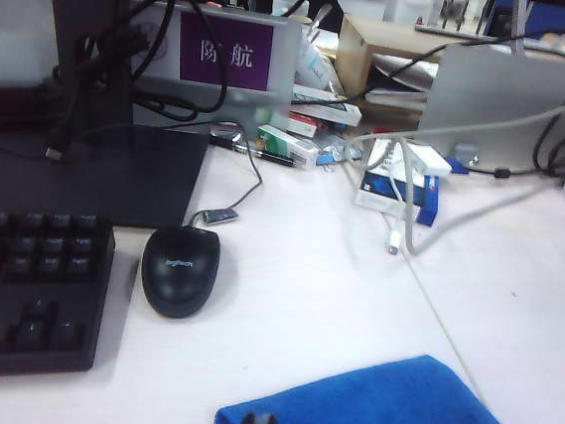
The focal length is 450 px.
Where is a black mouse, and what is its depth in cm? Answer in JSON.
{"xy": [180, 258], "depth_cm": 36.6}
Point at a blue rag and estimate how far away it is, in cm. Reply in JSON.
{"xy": [402, 417], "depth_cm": 30.0}
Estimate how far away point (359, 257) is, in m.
0.467
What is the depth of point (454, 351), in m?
0.383
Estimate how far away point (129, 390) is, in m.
0.302
